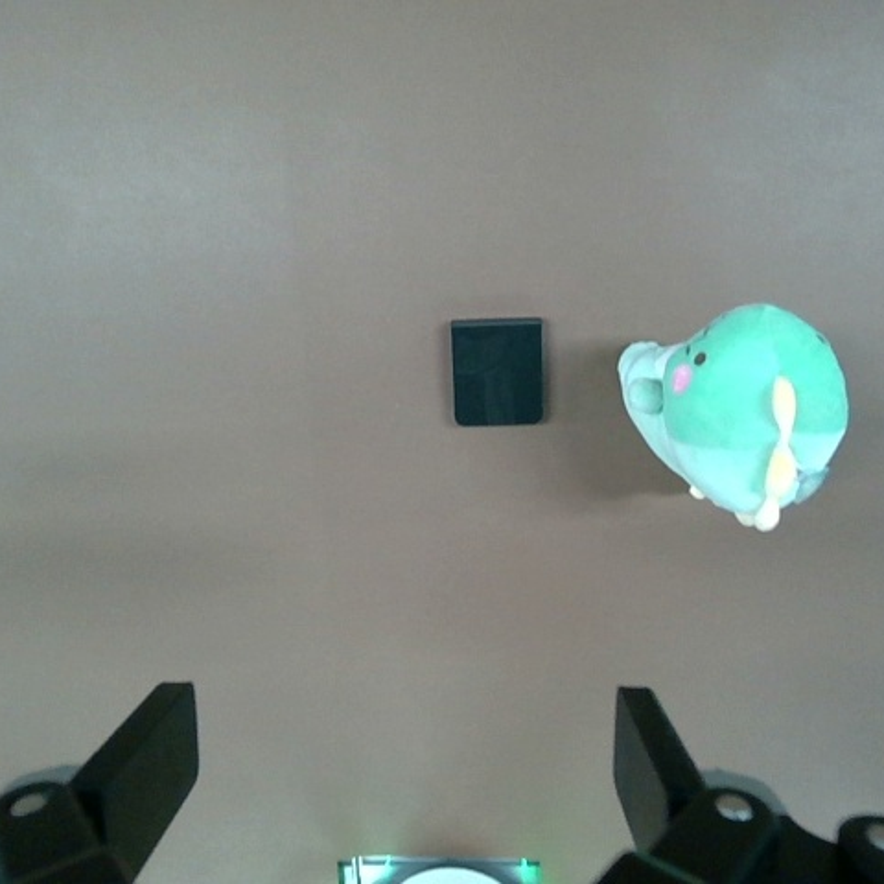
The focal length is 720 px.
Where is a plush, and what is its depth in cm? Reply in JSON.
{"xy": [739, 406], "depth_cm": 39.7}
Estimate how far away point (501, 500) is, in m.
0.601
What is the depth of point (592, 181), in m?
0.536
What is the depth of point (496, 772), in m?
0.668
